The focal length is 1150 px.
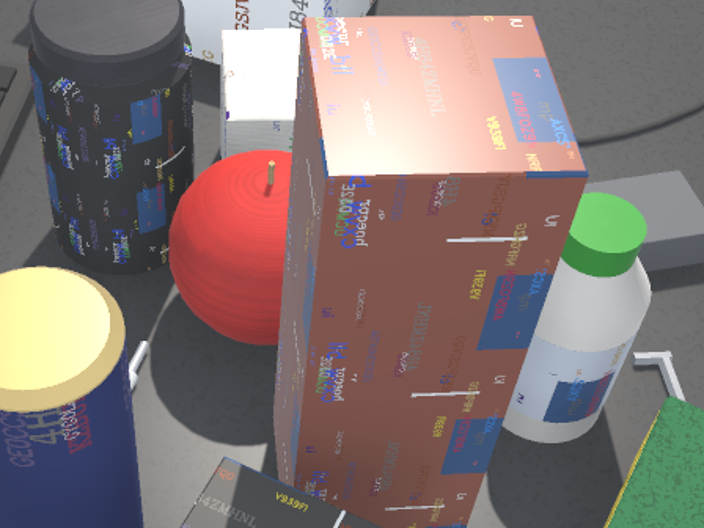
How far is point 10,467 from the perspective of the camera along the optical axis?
1.104ft

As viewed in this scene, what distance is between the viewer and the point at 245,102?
49.5 centimetres

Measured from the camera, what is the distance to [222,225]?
44.9 cm

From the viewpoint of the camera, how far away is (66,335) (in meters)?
0.33

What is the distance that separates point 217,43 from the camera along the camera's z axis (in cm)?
61.1

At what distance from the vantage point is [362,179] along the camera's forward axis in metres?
0.28

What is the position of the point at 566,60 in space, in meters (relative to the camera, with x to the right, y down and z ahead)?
(0.118, -0.113, 0.651)

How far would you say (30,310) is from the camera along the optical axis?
0.33 m

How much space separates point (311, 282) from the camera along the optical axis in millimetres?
319

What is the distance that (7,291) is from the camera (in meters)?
0.34
